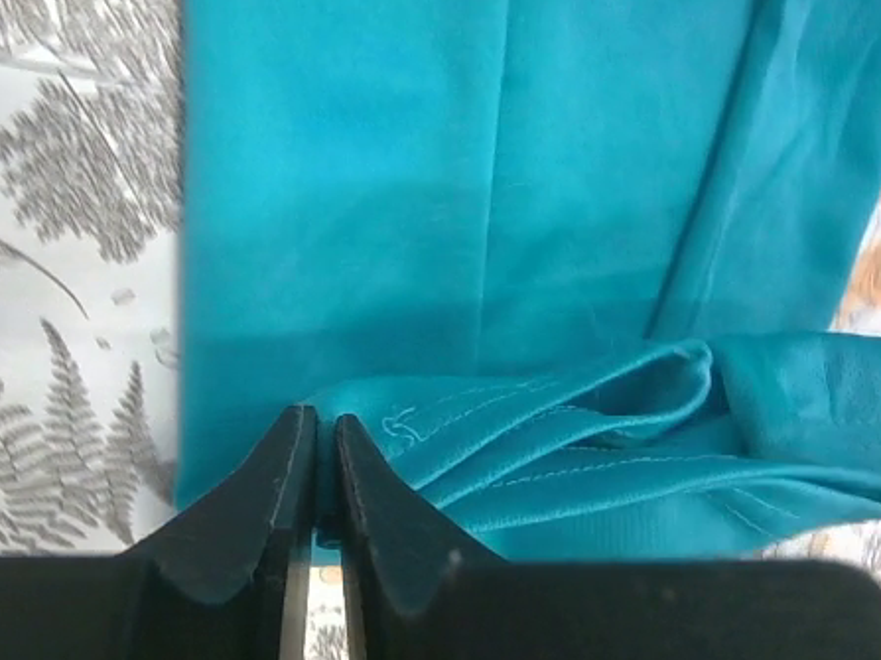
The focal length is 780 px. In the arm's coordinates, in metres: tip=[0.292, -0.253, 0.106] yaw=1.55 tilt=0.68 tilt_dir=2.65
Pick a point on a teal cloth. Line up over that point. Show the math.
Teal cloth: at (542, 123)
Spot straight below the gripper: (224, 322)
Offset right in the image ≈ 0.100 m
Offset up in the image ≈ 0.056 m
Image right, in the arm's axes = (cos(yaw), sin(yaw)) = (cos(1.55), sin(1.55)) = (0.021, 1.000)
Image up, in the arm's axes = (-sin(yaw), cos(yaw)) = (-1.000, 0.021)
Move = offset right * image right + offset up * image up = 0.100 * (0.021, 1.000) + 0.056 * (-1.000, 0.021) = (-0.054, 0.101) m
Goal = tip + move = (0.292, -0.253) + (-0.054, 0.101) = (0.238, -0.152) m
Length of the move = sqrt((-0.054)^2 + 0.101^2) = 0.115 m
Lined up before moving (within 0.02 m)? 0.115 >= 0.02, so no
